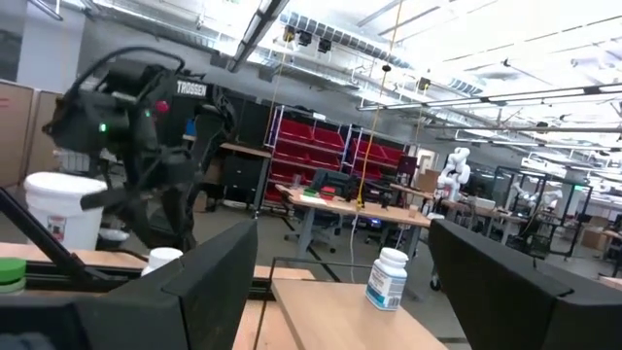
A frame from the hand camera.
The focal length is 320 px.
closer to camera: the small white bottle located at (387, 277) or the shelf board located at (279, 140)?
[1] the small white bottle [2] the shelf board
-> 1
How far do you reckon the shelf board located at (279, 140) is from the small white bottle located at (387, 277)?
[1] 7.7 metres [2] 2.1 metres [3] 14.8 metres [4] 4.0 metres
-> 4
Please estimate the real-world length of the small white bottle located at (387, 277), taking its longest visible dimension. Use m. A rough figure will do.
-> 0.1 metres
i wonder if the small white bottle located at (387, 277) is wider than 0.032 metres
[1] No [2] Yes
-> 2
